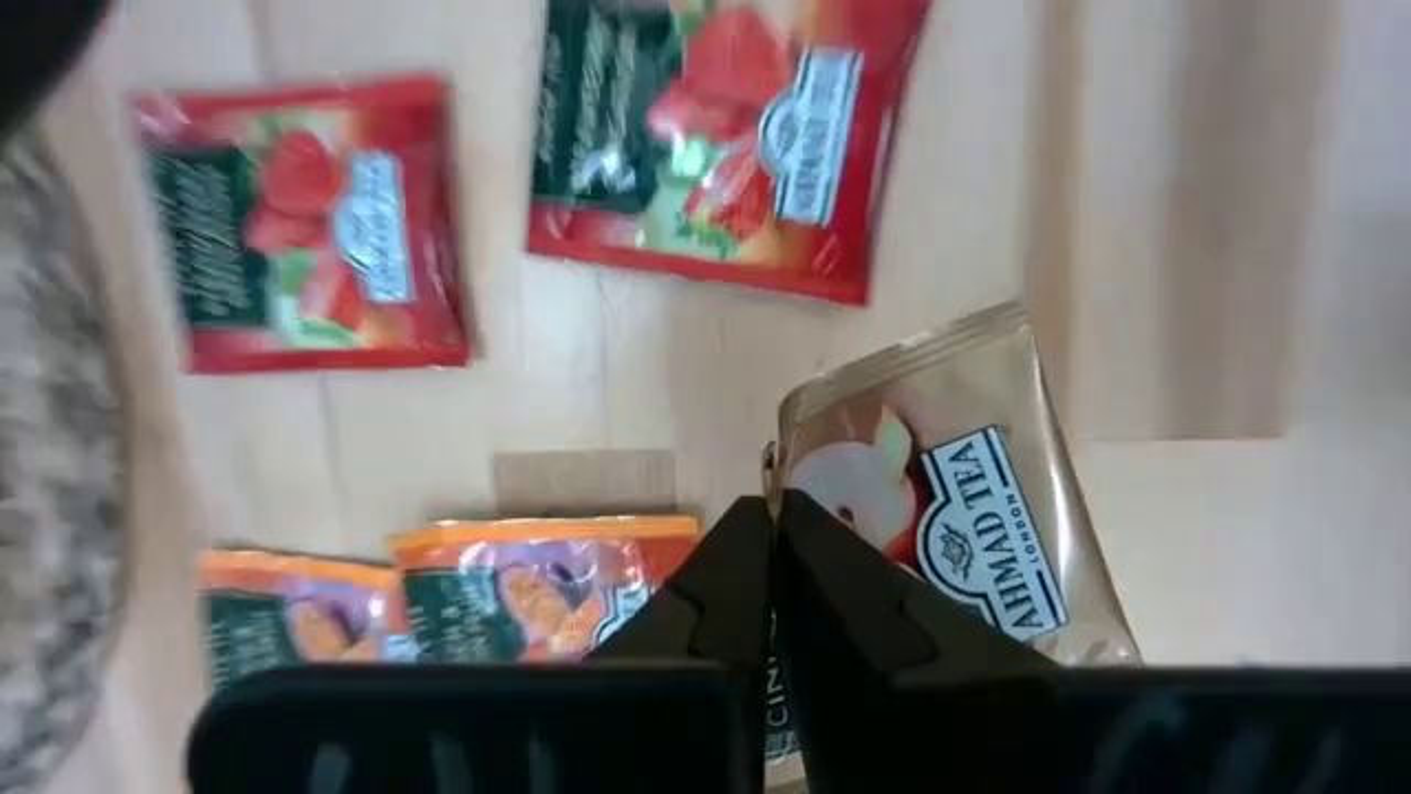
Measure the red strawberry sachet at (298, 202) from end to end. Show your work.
True span ≈ 6.3 cm
Edge pixels: (292, 89), (309, 366)
Span in the image = √((309 - 292)² + (366 - 89)²) = 278 px
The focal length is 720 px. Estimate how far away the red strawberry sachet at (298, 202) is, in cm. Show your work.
Depth = focal length · true span / span in the image = 720 · 6.3 / 278 = 16.3 cm
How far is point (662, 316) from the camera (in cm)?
16.0
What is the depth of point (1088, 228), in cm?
14.3
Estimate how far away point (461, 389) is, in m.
0.17
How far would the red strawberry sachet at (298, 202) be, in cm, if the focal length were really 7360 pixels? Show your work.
Depth = focal length · true span / span in the image = 7360 · 6.3 / 278 = 166.8 cm
